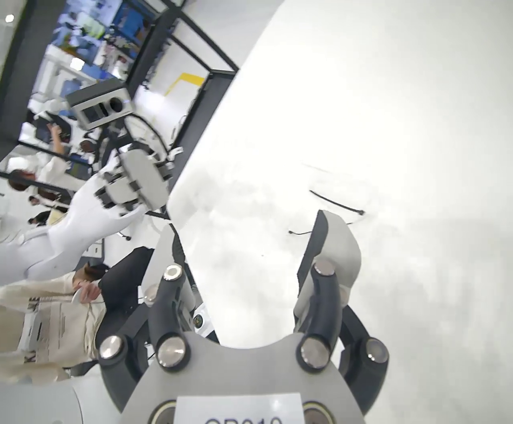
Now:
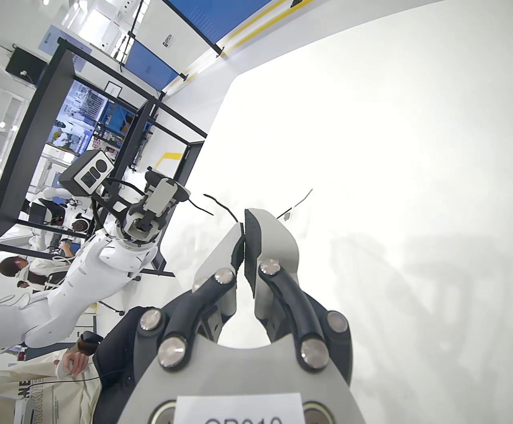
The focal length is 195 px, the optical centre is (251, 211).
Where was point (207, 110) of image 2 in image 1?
[237, 27]
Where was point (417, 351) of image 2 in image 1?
out of view
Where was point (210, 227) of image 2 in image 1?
[225, 203]
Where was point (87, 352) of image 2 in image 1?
[93, 277]
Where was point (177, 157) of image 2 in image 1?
[196, 81]
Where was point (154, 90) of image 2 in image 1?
out of view
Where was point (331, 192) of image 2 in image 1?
[396, 226]
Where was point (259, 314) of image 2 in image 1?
on the gripper
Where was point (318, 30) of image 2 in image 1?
out of view
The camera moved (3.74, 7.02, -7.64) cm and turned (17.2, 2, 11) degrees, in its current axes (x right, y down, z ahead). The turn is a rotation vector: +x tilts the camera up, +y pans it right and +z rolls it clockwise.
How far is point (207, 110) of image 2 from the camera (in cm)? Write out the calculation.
Match in image 1: (237, 27)
Lens distortion: too large to triangulate
Depth ≈ 231.1 cm
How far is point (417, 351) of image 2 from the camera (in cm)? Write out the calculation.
Match in image 1: out of view, so can't triangulate
Depth ≈ 15.8 cm
